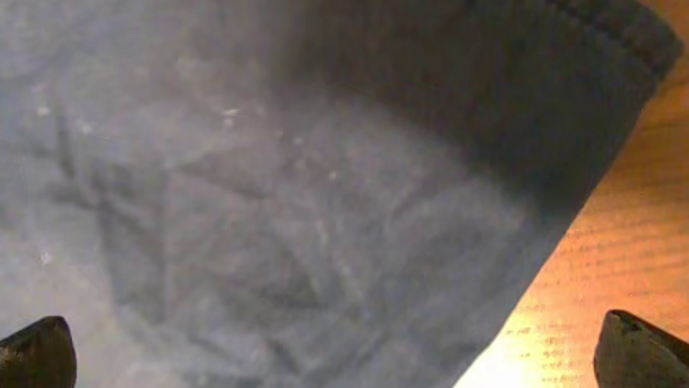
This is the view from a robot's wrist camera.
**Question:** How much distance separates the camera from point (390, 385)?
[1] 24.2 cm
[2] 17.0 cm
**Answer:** 2

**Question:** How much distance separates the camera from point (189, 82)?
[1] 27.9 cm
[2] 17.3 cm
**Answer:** 2

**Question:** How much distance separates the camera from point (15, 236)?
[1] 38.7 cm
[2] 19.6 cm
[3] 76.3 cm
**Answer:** 2

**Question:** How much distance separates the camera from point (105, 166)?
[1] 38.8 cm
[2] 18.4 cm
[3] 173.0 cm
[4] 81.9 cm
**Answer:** 2

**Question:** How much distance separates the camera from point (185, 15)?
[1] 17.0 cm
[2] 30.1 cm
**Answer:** 1

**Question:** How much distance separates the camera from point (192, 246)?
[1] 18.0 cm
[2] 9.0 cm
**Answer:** 1

